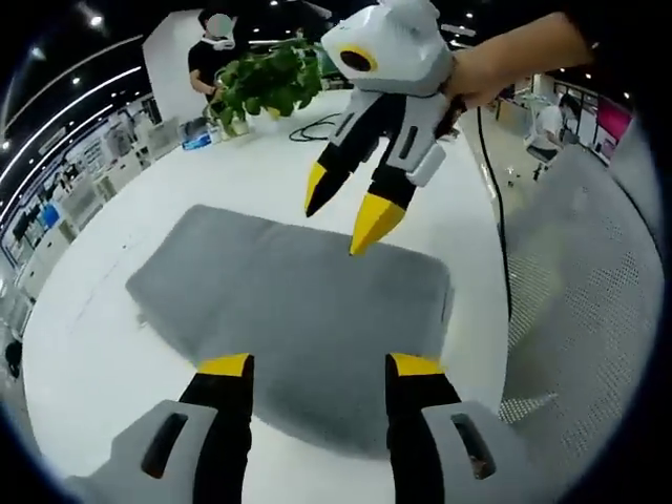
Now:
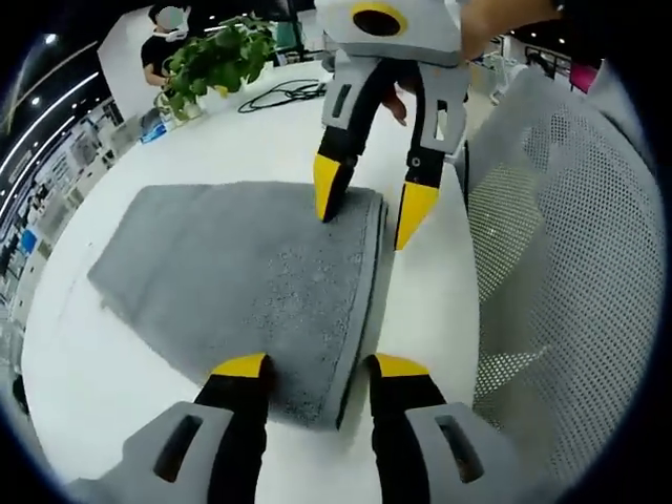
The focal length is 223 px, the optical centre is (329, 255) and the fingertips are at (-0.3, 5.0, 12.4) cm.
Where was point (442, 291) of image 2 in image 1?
[475, 334]
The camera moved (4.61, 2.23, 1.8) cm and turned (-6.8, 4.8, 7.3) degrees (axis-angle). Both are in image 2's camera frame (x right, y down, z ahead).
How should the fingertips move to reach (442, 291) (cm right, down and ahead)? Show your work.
Match in image 1: (475, 334)
Lens distortion: too large to triangulate
Estimated depth: about 14.3 cm
Right of the camera: about 8.1 cm
Down from the camera: about 2.6 cm
Offset = (right, down, depth) - fingertips = (8.1, 2.6, 14.3) - (-0.3, 5.0, 12.4) = (8.4, -2.4, 1.9) cm
Would closing now pinch that exact spot? no
